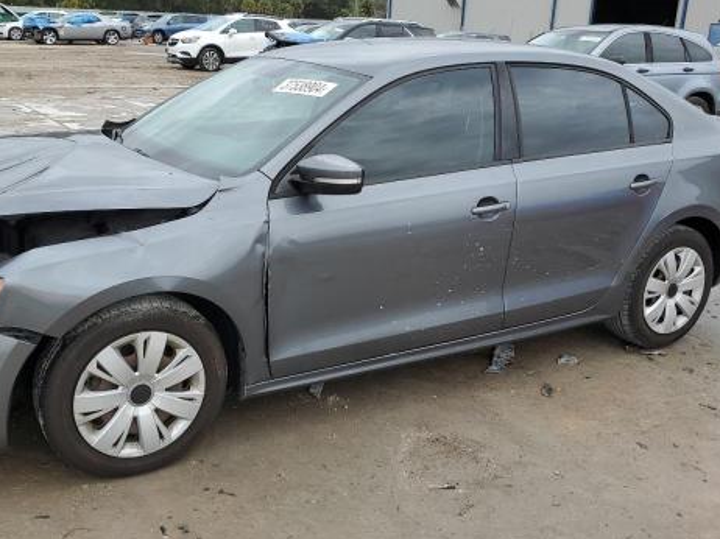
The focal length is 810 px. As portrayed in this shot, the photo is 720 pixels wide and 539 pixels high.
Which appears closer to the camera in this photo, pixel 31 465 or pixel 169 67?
pixel 31 465

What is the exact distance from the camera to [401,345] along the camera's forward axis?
11.7 ft

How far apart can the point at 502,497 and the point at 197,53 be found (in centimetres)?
2177

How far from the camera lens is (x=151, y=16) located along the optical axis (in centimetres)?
4926

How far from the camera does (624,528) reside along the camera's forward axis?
301cm

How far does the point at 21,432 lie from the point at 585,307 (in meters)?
2.73

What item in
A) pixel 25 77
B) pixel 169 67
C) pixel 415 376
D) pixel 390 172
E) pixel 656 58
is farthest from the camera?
pixel 169 67

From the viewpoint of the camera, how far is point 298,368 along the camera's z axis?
131 inches

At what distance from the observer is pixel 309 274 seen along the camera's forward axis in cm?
322

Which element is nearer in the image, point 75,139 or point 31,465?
point 31,465

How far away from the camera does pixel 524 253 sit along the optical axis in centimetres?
381

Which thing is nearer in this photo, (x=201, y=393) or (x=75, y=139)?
(x=201, y=393)

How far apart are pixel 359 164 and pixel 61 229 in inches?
47.7

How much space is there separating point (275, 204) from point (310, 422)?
104 centimetres

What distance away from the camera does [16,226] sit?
303 centimetres

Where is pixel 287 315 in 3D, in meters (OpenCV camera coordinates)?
(-0.29, 0.18, 3.22)

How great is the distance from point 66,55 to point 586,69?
27.5 metres

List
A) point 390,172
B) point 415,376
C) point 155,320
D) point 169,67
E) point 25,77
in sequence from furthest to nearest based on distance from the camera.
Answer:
point 169,67
point 25,77
point 415,376
point 390,172
point 155,320

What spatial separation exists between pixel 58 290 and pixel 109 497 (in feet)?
2.66

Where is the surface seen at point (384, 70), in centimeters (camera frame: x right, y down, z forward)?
(11, -87, 353)

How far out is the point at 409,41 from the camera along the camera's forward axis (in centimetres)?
424

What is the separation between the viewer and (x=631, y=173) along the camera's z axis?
413 cm

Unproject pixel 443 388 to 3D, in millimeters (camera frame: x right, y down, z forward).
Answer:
(405, 581, 4013)
